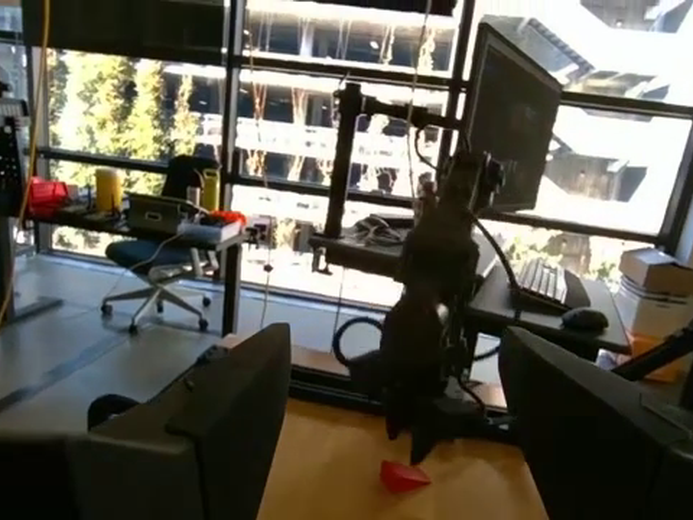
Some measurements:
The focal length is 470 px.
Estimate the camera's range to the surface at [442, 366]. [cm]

Approx. 49.7 cm.

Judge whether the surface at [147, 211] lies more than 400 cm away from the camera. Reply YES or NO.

NO.

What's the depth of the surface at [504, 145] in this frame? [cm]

Approx. 112.5 cm.

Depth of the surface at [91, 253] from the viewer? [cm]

Approx. 381.0 cm.

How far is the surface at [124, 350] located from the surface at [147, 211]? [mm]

Approx. 1026 mm.

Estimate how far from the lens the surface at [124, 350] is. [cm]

Approx. 270.7 cm.

